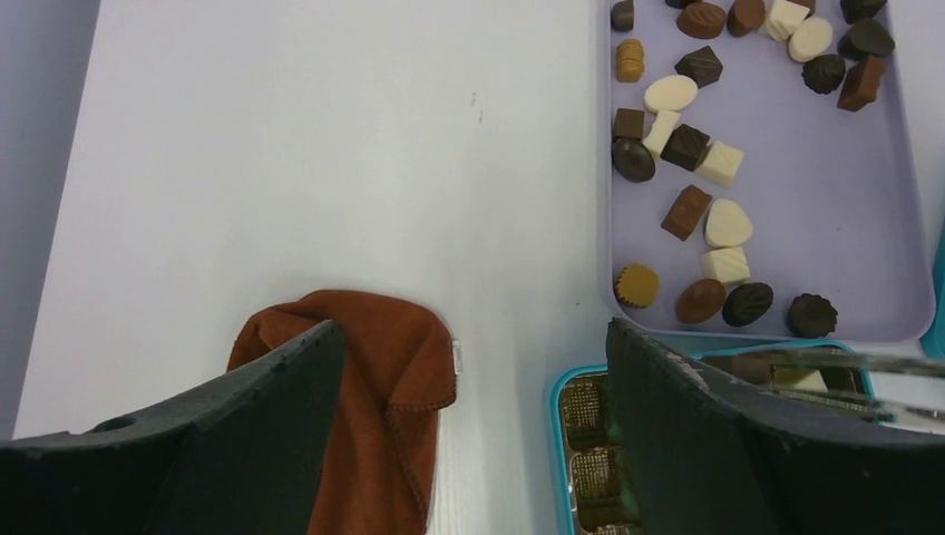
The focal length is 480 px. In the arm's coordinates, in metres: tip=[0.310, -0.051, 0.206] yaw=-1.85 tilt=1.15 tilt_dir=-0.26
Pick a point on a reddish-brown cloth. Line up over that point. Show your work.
Reddish-brown cloth: pixel (398, 381)
Spot straight below the gripper: (490, 369)
Offset right in the picture ≈ -0.062 m
Offset up in the picture ≈ -0.008 m
Picture right, in the arm's axes = (cos(yaw), sin(yaw)) = (cos(-1.85), sin(-1.85)) = (-0.276, -0.961)
Picture up, in the arm's axes = (-sin(yaw), cos(yaw)) = (0.961, -0.276)
Move = offset right × picture right + offset up × picture up = -0.062 × (-0.276, -0.961) + (-0.008) × (0.961, -0.276) = (0.009, 0.062) m
Goal = tip + move = (0.310, -0.051) + (0.009, 0.062) = (0.319, 0.011) m
Distance to move = √(0.009² + 0.062²) = 0.063 m
Already lined up (within 0.02 m)? 0.063 ≥ 0.02, so no
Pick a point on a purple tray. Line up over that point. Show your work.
Purple tray: pixel (825, 192)
Spot straight below the gripper: (490, 369)
Offset right in the picture ≈ 0.249 m
Offset up in the picture ≈ 0.125 m
Picture right, in the arm's axes = (cos(yaw), sin(yaw)) = (cos(-1.85), sin(-1.85)) = (-0.276, -0.961)
Picture up, in the arm's axes = (-sin(yaw), cos(yaw)) = (0.961, -0.276)
Move = offset right × picture right + offset up × picture up = 0.249 × (-0.276, -0.961) + 0.125 × (0.961, -0.276) = (0.051, -0.274) m
Goal = tip + move = (0.310, -0.051) + (0.051, -0.274) = (0.361, -0.325) m
Distance to move = √(0.051² + (-0.274)²) = 0.279 m
Already lined up (within 0.02 m)? 0.279 ≥ 0.02, so no
